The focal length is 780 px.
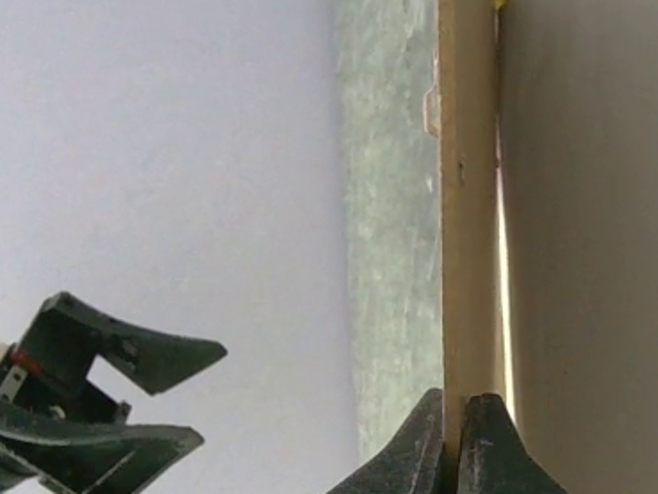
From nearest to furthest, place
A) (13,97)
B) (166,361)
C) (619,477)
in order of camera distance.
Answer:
(619,477) → (166,361) → (13,97)

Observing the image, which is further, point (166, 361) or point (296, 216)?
point (296, 216)

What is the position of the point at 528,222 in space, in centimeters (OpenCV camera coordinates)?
(10.3, -1.3, 39.4)

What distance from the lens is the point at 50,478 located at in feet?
1.680

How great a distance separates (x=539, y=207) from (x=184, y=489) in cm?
63.0

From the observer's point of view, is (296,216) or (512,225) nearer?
(512,225)

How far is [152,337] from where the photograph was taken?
59.3cm

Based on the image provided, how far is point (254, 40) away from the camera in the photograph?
2.916ft

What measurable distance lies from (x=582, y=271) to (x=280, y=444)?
62.2cm

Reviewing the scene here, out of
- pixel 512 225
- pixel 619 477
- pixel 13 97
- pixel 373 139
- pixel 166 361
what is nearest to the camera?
pixel 619 477

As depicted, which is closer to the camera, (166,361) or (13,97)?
(166,361)

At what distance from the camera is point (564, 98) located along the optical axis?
34.8 cm

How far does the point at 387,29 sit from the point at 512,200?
288 millimetres

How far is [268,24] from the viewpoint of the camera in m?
0.891

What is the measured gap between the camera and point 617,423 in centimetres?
30.8

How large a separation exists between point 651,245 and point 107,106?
0.691 m

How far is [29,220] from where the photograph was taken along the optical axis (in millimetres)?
853

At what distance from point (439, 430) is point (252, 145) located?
2.598 feet

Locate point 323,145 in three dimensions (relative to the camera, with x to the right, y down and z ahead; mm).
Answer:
(-2, -113, 902)

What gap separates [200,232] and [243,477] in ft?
0.902

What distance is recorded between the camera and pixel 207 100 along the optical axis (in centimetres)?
88.0

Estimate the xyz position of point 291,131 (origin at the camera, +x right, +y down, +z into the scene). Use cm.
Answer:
(-3.7, -12.7, 89.5)

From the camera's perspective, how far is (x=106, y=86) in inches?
34.01
